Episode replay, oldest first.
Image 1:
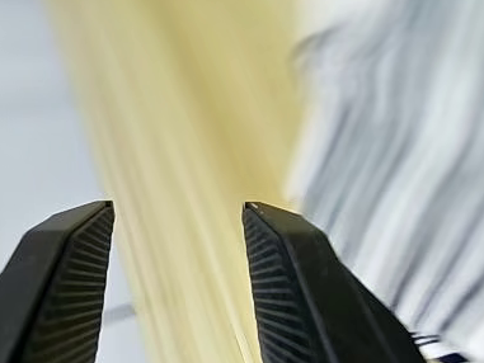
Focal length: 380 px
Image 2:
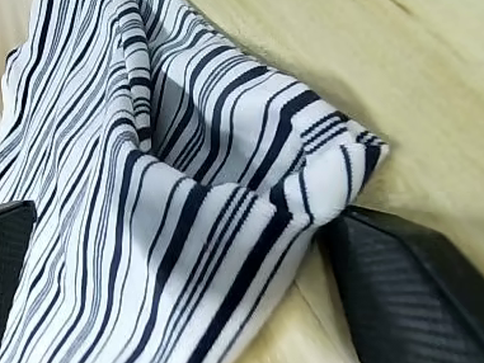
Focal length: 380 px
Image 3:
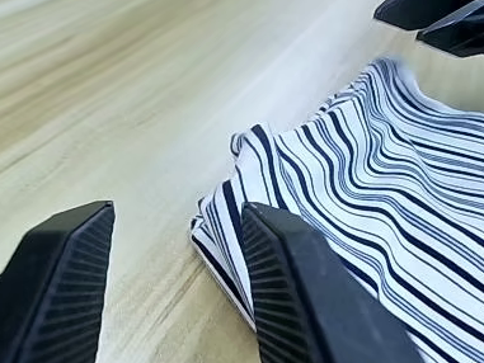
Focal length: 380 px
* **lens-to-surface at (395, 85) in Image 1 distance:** 14.0 centimetres
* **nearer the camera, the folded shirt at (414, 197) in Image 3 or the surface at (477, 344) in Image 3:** the surface at (477, 344) in Image 3
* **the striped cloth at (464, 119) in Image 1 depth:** 12.5 centimetres
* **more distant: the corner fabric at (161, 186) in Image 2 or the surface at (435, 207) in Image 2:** the corner fabric at (161, 186) in Image 2
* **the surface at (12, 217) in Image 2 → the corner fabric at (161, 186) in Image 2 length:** 4.0 centimetres
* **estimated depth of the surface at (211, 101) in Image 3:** 26.7 centimetres
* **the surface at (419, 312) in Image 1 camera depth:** 15.5 centimetres
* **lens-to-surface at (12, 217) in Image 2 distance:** 8.1 centimetres
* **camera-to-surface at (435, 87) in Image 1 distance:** 12.9 centimetres
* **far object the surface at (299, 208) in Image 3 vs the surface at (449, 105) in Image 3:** the surface at (449, 105) in Image 3
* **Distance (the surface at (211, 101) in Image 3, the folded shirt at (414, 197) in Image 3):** 13.8 centimetres
